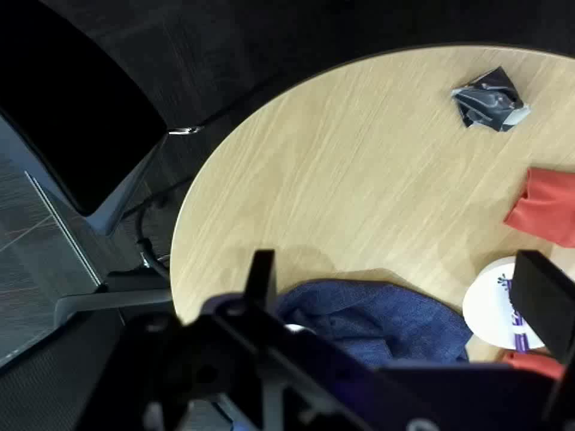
What is the Euclidean distance between the surface at <468, 409> and the crumpled dark wrapper @ <491, 100> (centimeters)? A rough figure will do. Number only. -> 47
How far does the camera sit from the crumpled dark wrapper @ <491, 100> (centimeters)? A rough figure will do. Number only. -> 48
Which sits further from the lens, the surface at <424, 415> or the surface at <451, 272>? -> surface at <451, 272>
Need to know how much deeper the surface at <128, 44> is than the surface at <468, 409>. I need it in centimeters. A rough figure will do. Number only. -> 131
Am I right that the surface at <50, 319> is closer to the camera than the surface at <563, 336>, or not? -> no
